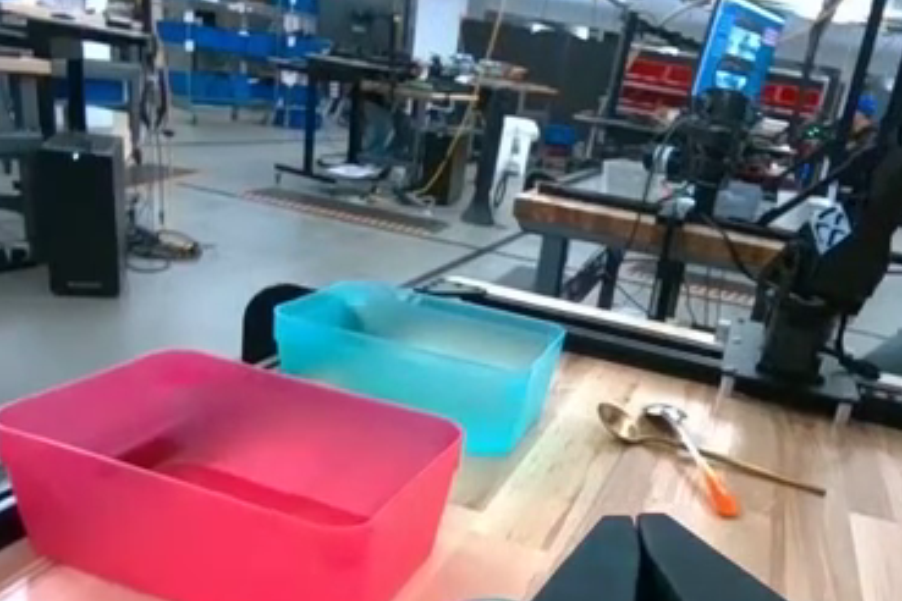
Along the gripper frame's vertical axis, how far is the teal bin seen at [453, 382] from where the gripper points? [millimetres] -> Down by 102 mm.
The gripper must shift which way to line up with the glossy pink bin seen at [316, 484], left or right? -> Left.
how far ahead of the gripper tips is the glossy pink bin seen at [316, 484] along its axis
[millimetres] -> 307 mm.
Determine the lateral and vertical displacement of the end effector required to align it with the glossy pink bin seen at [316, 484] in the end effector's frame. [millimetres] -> Left by 153 mm, down by 132 mm.
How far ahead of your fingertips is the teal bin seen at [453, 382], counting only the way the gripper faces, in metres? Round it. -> 0.40 m.
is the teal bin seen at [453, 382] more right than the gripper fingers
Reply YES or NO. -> NO.
